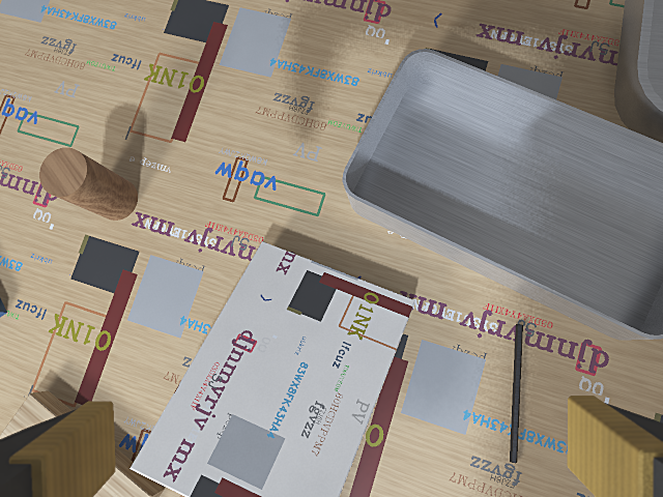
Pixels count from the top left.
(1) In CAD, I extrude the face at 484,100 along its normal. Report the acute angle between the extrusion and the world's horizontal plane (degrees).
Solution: 0
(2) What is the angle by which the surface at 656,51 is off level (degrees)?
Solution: 0
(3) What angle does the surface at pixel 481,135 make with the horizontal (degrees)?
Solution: 0
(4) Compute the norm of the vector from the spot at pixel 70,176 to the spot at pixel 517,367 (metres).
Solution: 0.232
